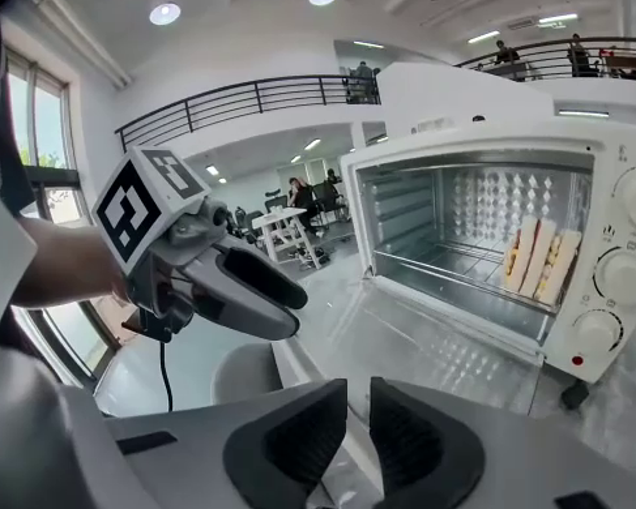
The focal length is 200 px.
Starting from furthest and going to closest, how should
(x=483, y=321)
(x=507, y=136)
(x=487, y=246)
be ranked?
(x=487, y=246), (x=483, y=321), (x=507, y=136)

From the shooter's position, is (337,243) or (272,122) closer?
(337,243)

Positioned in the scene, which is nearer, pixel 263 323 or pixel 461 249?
pixel 263 323

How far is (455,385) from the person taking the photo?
0.528 ft

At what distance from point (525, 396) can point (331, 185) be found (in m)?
4.587

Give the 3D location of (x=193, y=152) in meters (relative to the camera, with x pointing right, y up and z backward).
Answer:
(-2.495, 2.044, -3.595)

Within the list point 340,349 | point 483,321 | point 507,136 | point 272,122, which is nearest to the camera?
point 507,136

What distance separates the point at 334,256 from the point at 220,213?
2.640m

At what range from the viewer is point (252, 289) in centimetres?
15.7

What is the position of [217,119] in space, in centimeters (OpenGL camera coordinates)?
(-209.7, 272.1, -358.8)

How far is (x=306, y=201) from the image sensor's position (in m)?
4.006

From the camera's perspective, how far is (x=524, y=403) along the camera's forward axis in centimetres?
9.9

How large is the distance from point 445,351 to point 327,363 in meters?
0.175

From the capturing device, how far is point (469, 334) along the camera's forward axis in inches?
8.13

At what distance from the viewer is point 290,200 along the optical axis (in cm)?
403.0

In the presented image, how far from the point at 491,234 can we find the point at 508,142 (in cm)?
31.0

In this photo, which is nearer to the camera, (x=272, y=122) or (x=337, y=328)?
(x=337, y=328)

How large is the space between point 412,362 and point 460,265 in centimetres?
25.7

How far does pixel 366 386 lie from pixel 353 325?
0.412 feet

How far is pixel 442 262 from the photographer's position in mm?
381

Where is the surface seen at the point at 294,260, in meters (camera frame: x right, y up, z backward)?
(-0.366, -0.087, -3.101)

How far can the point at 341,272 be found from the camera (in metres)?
0.542

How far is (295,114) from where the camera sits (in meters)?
3.964
